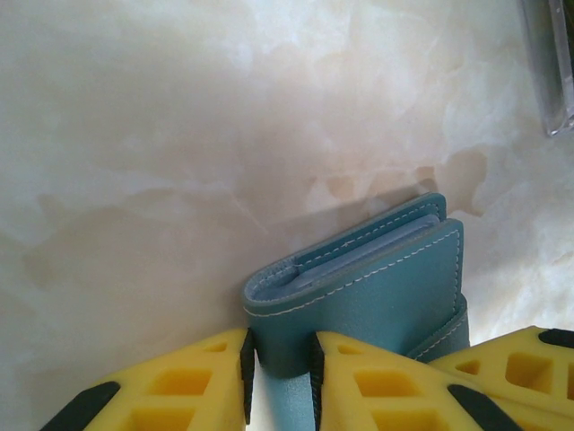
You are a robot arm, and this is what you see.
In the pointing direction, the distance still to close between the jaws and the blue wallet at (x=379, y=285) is 1.1 centimeters.
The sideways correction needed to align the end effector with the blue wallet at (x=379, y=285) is 2.7 centimeters to the right.
